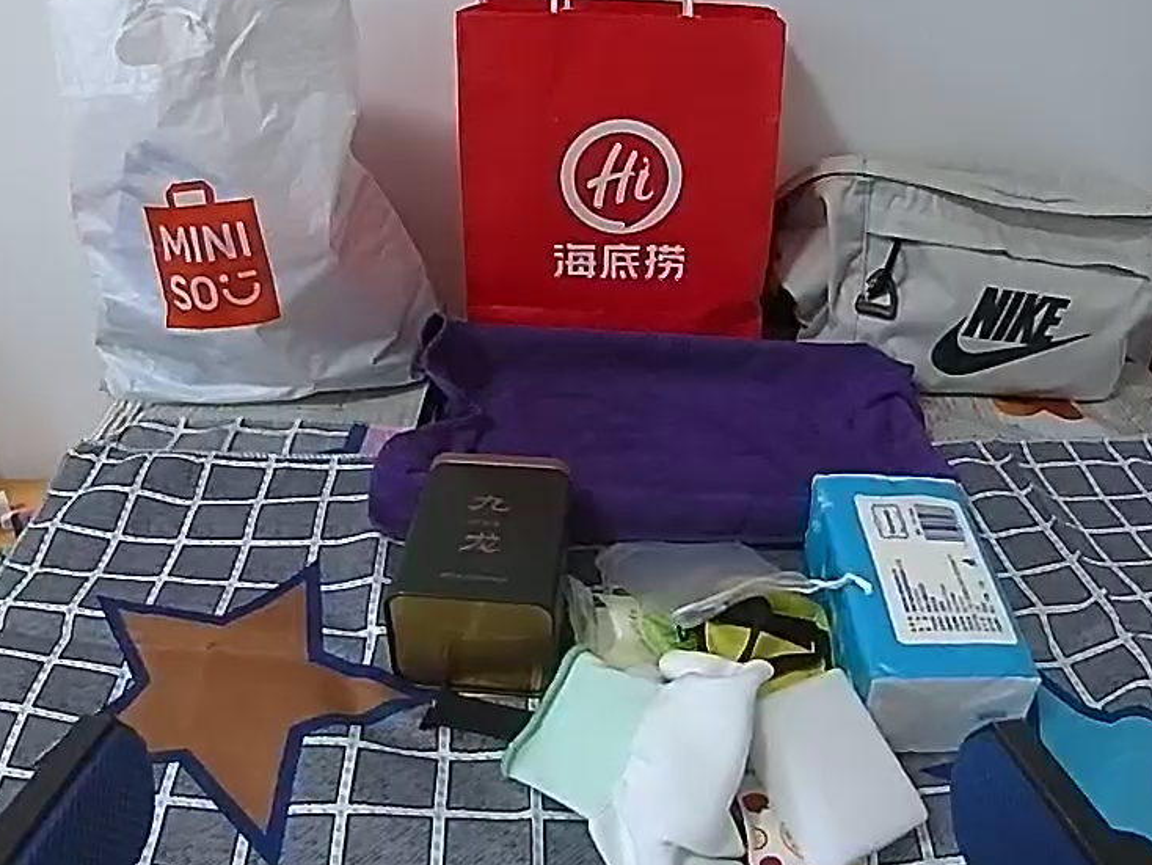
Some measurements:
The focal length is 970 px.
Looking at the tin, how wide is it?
approximately 7.8 cm
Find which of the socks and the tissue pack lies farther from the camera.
the tissue pack
